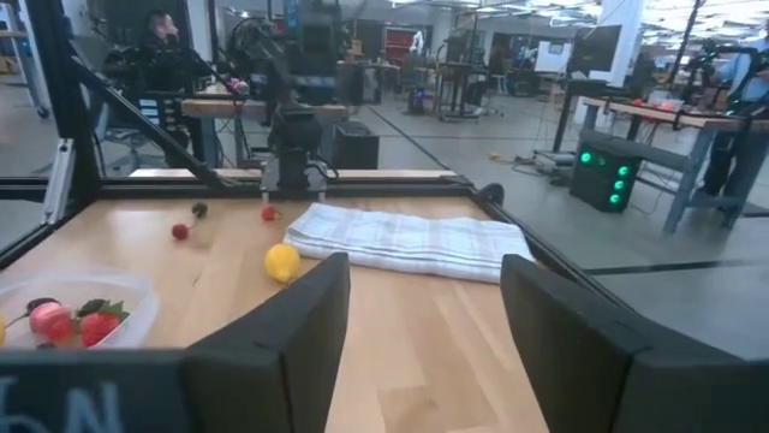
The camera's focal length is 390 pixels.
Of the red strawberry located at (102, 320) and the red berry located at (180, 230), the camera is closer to the red strawberry.
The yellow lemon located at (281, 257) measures 1.7 inches across.
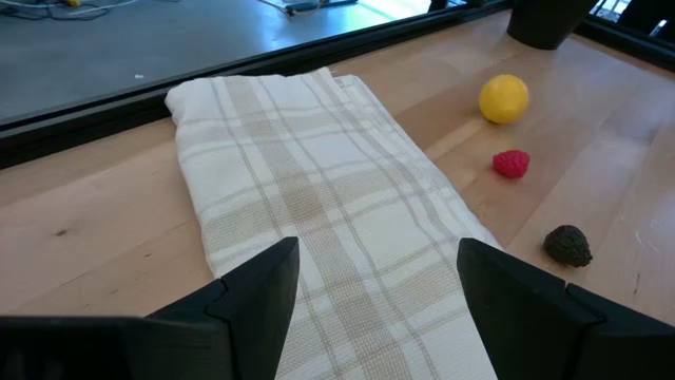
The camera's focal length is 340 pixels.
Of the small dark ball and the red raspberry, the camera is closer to the small dark ball.
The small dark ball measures 0.9 inches across.
